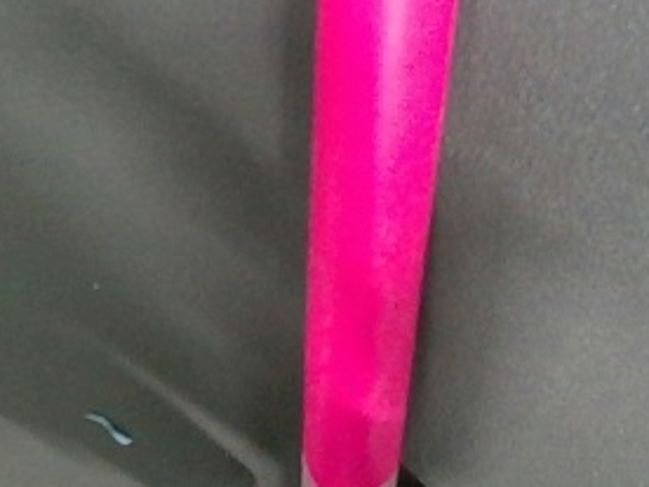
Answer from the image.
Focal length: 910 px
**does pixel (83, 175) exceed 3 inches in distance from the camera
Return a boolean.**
true

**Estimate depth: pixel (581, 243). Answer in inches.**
approximately 4.8 inches

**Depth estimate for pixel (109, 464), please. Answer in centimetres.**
approximately 16.2 centimetres

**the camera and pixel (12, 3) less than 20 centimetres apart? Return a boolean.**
true

